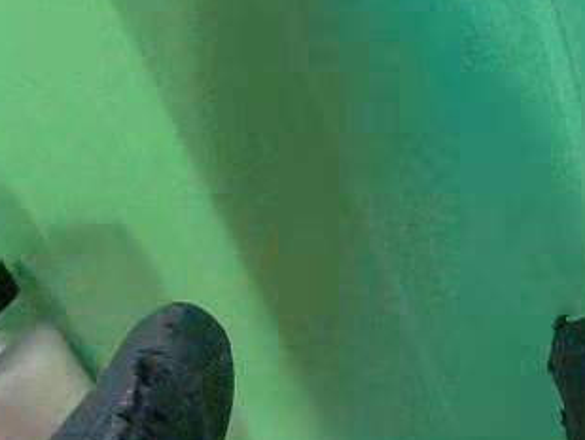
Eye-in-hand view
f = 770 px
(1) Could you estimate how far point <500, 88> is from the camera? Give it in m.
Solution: 0.198 m, roughly.
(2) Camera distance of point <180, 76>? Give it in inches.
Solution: 11.9 in from the camera.
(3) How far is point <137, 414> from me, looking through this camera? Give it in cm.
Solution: It's about 7.3 cm away.
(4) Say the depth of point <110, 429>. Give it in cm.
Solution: 7.0 cm, roughly.
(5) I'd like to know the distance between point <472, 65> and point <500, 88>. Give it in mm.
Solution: Around 10 mm, point to point.
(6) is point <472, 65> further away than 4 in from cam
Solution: yes
